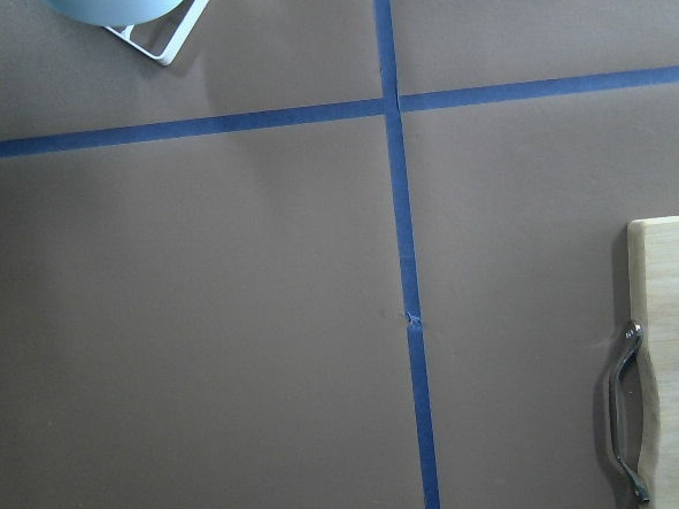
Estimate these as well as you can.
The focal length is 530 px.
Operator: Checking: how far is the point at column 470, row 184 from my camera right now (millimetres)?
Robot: Depth: 329 mm.
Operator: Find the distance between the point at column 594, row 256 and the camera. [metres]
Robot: 0.33 m.
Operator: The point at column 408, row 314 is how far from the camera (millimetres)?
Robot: 334 mm, roughly.
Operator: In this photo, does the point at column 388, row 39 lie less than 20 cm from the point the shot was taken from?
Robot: No.
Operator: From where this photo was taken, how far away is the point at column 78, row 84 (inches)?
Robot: 13 in from the camera.
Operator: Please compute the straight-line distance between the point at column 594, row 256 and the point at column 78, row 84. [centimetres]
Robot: Somewhere around 33 cm.
